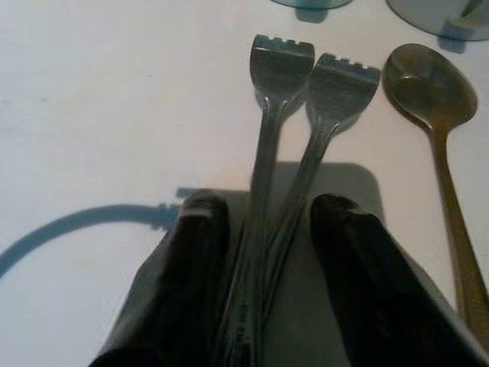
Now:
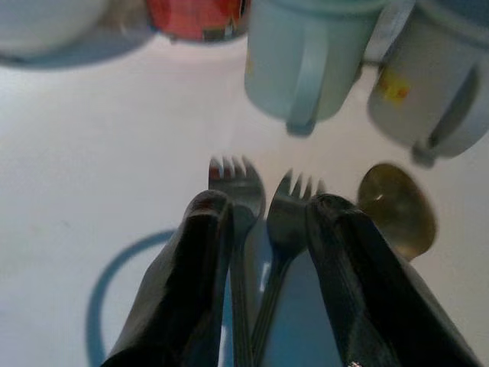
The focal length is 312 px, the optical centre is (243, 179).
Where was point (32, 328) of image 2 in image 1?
out of view
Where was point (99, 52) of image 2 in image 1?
out of view
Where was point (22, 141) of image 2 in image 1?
out of view
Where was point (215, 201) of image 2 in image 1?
on the gripper
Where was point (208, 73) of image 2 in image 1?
out of view
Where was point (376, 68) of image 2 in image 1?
out of view
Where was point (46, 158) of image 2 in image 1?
out of view
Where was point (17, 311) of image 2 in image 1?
out of view
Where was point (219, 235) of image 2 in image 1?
on the gripper
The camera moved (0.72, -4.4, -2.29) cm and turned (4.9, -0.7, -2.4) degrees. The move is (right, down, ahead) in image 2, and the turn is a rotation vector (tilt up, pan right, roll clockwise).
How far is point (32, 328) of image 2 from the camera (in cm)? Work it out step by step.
Match in image 1: out of view, so can't triangulate
Depth ≈ 12.4 cm
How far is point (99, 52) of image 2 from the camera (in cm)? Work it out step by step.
Match in image 1: out of view, so can't triangulate
Depth ≈ 24.9 cm
